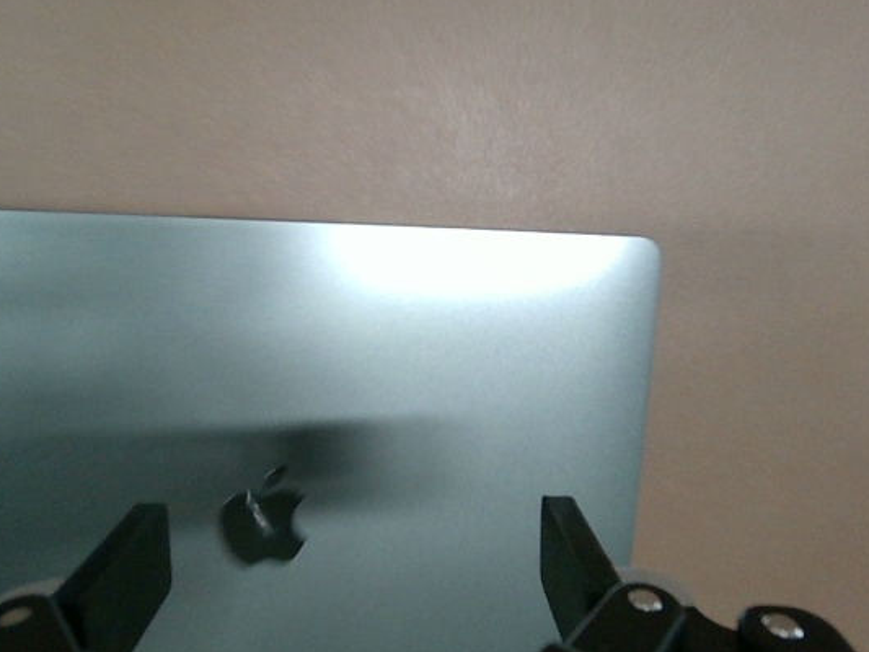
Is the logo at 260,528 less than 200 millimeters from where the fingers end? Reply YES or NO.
YES
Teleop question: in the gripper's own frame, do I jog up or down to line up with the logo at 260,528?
down
